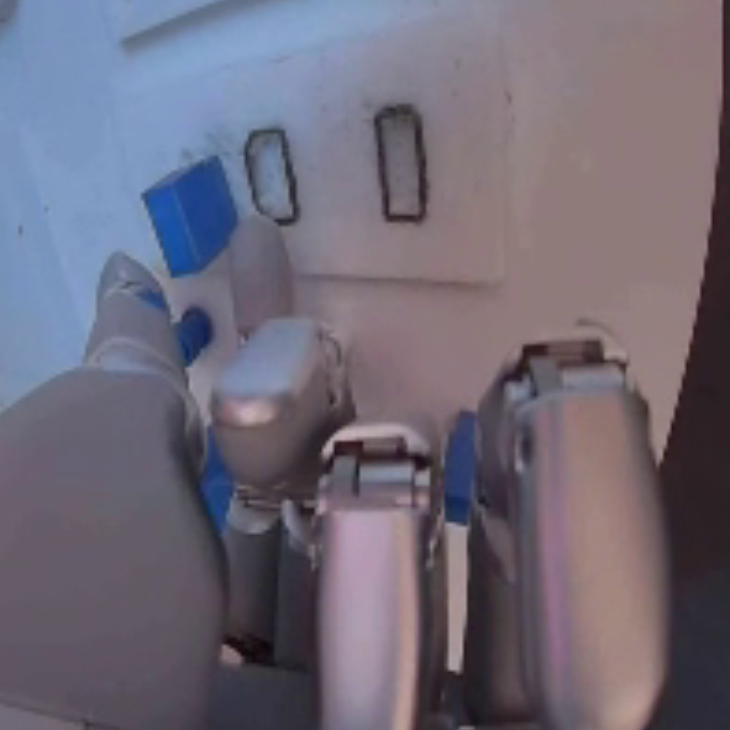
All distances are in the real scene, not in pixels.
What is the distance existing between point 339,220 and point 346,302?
0.025 meters

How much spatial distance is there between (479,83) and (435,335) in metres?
0.060

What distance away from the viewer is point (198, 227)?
128 mm

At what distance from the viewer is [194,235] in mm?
126

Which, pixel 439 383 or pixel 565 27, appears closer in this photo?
pixel 565 27

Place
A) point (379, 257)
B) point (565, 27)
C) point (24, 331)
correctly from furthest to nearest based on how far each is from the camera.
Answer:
point (24, 331) → point (379, 257) → point (565, 27)

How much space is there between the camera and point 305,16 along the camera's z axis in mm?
120

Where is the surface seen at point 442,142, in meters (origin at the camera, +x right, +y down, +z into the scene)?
(0.021, -0.043, 0.121)

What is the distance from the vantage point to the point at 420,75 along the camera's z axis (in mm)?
115

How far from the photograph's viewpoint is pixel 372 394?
17.1 centimetres

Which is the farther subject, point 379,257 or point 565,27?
point 379,257

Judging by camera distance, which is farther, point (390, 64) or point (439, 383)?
point (439, 383)

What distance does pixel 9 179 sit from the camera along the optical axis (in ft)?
0.540

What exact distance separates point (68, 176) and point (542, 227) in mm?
166

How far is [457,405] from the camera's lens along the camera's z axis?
16.2 cm

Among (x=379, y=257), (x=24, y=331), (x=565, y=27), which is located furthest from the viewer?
(x=24, y=331)

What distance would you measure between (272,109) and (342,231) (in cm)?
3.3

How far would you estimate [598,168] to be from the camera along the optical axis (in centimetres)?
11.8

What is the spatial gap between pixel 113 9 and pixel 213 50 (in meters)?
0.033

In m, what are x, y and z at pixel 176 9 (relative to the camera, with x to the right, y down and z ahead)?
(-0.046, -0.079, 0.118)

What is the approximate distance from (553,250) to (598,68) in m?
0.038

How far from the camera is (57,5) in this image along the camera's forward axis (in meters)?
0.132

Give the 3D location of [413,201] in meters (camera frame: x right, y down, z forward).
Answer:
(0.013, -0.033, 0.130)
